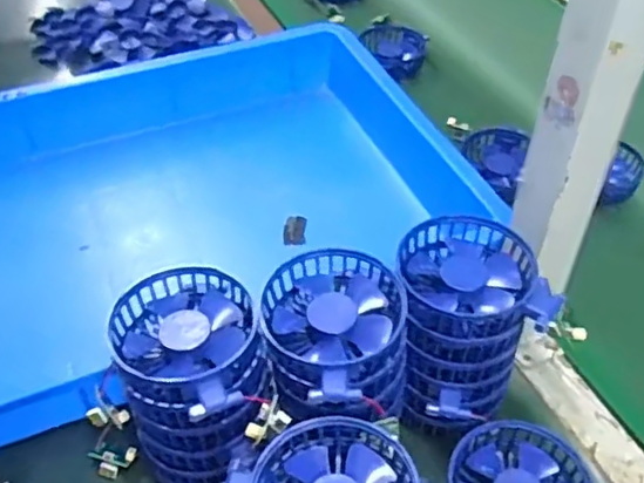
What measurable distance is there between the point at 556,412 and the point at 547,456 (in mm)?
80

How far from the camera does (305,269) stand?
459 millimetres

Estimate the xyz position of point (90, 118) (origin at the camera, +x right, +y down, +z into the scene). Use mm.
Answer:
(-244, -130, 738)

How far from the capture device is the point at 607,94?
420 millimetres

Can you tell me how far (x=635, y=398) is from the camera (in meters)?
0.691

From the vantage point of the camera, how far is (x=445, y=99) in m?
0.843

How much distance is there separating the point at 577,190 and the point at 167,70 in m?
0.480

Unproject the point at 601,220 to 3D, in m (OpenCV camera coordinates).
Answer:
(0.288, -0.021, 0.723)

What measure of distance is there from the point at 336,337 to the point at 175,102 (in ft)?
1.466

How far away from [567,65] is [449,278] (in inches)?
5.92

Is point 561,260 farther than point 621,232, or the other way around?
point 621,232

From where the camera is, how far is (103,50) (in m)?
0.884

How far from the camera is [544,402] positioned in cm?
54.5

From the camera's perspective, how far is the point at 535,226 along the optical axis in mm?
488

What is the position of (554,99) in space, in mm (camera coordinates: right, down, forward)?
(148, -91, 446)

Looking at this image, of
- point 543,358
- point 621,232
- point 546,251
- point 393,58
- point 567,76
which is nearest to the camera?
point 567,76

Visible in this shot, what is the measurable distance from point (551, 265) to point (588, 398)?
0.117 meters

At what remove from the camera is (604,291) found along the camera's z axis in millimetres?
723

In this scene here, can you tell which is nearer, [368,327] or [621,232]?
[368,327]

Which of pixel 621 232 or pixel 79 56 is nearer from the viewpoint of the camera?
pixel 621 232

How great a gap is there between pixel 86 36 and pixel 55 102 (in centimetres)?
22.2

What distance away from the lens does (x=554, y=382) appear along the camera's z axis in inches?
21.84

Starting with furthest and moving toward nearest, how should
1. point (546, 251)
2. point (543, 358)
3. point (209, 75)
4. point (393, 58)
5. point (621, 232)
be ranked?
point (393, 58) → point (209, 75) → point (621, 232) → point (543, 358) → point (546, 251)
